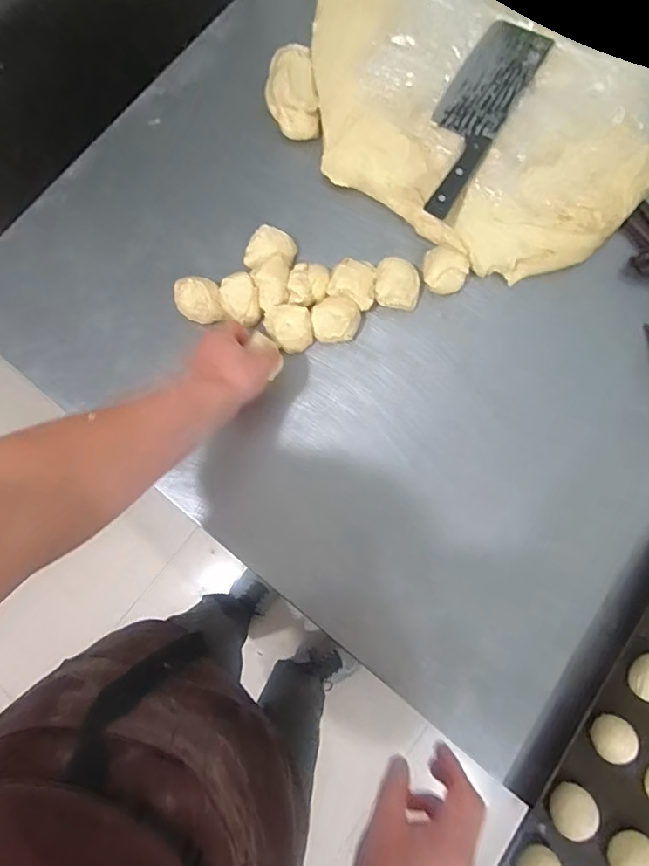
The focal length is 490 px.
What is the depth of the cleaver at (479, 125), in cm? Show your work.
Edges: (532, 30), (423, 209)
Physical span ≈ 25.6 cm
Span in the image = sqrt((532 - 423)^2 + (209 - 30)^2) = 210 px
Distance from the camera = focal length * physical span / span in the image = 490 * 25.6 / 210 = 59.7 cm
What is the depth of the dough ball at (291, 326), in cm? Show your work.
Edges: (263, 326), (312, 326)
Physical span ≈ 6.0 cm
Span in the image = 312 - 263 = 49 px
Distance from the camera = focal length * physical span / span in the image = 490 * 6.0 / 49 = 60.0 cm
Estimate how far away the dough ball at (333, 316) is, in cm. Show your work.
Edges: (311, 319), (361, 319)
Physical span ≈ 6.2 cm
Span in the image = 361 - 311 = 50 px
Distance from the camera = focal length * physical span / span in the image = 490 * 6.2 / 50 = 60.8 cm
